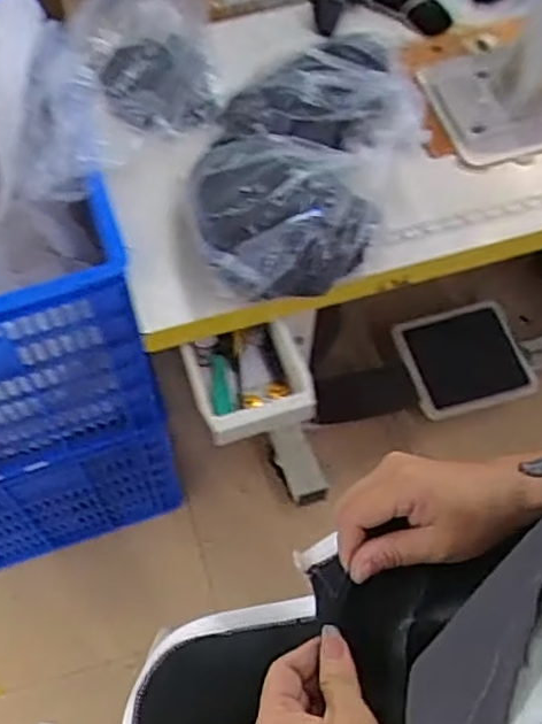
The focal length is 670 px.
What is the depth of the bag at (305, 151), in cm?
77.1
